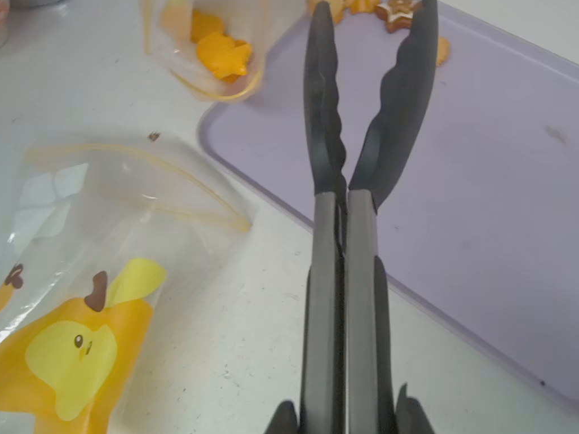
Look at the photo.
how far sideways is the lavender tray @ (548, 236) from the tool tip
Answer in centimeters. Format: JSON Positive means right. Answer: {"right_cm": 18.7}
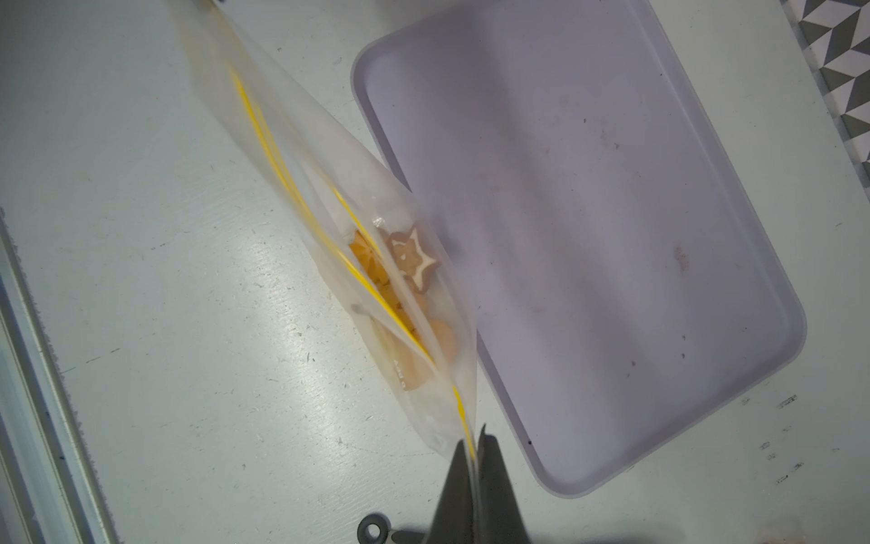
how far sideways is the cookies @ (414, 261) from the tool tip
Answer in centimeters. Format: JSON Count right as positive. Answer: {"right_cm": -2.9}
